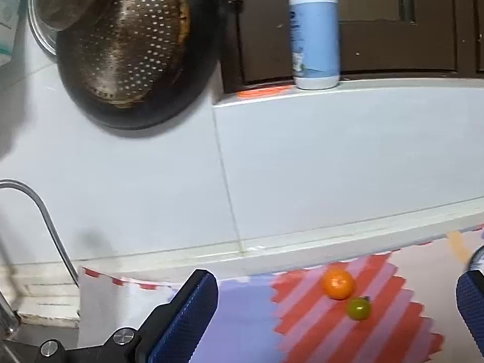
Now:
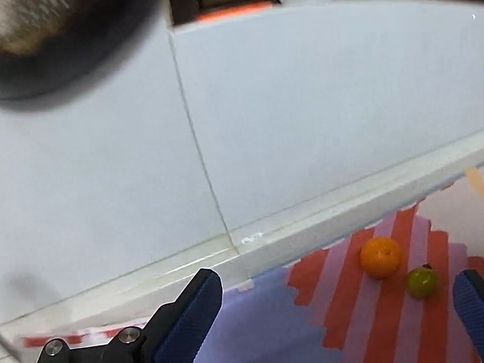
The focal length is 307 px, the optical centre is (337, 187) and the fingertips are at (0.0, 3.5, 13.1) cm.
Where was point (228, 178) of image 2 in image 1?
[245, 205]
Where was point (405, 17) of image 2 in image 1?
[405, 99]
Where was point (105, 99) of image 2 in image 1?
[170, 141]
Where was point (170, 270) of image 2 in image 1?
[194, 255]
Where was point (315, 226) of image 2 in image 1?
[302, 251]
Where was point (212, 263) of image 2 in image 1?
[222, 259]
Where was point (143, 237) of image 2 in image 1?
[181, 230]
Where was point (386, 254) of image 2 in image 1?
[339, 283]
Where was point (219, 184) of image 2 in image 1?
[237, 208]
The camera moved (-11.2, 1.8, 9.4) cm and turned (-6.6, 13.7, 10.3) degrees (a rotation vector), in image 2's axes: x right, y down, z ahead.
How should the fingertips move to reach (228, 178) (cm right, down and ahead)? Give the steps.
Match in image 1: (245, 205)
Lens distortion: small
Without the rotation = (245, 205) rotated by (6.6, -13.7, -10.3) degrees = (160, 195)
Disparity in x = 160 − 228 = -68 px
Pixels from centre = 160 − 337 = -177 px
Depth = (focal length × move right − pixels from centre × move ahead) ÷ disparity = (307 × (-11.2) − (-177) × 9.4) ÷ (-68) = (-3438.4 − (-1663.8)) ÷ (-68) = -1774.6 ÷ (-68) = 26.1 cm
Right of the camera ≈ -9.7 cm
Down from the camera ≈ -0.8 cm
Offset = (right, down, depth) − fingertips = (-9.7, -0.8, 26.1) − (0.0, 3.5, 13.1) = (-9.7, -4.3, 13.0) cm
Between the fingers? no
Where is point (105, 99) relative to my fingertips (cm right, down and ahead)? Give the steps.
Match in image 1: (170, 141)
Lens distortion: too large to triangulate
Depth by eye ≈ 17.1 cm
Right of the camera ≈ -17.0 cm
Down from the camera ≈ -6.4 cm
Offset = (right, down, depth) − fingertips = (-17.0, -6.4, 17.1) − (0.0, 3.5, 13.1) = (-17.0, -9.9, 4.0) cm
Between the fingers? no
